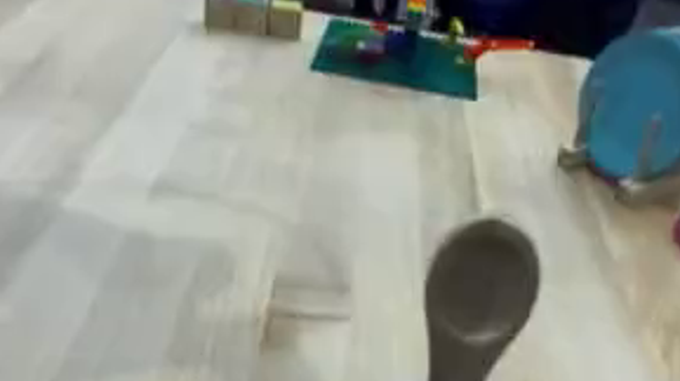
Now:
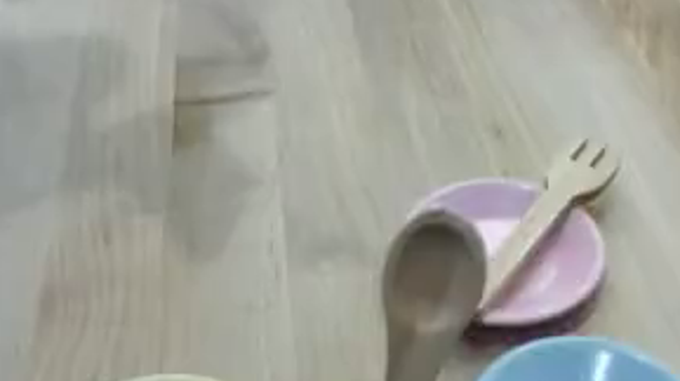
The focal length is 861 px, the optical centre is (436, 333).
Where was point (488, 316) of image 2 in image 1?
out of view
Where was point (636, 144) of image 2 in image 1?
out of view
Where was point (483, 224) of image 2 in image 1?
out of view
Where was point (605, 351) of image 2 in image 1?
out of view
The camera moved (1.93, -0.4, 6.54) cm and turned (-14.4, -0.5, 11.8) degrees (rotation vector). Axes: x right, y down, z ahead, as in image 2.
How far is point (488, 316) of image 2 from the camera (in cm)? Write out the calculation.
In image 1: out of view, so can't triangulate
Depth by eye ≈ 30.2 cm
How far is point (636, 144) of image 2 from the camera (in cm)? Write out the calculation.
In image 1: out of view, so can't triangulate
Depth by eye ≈ 38.9 cm
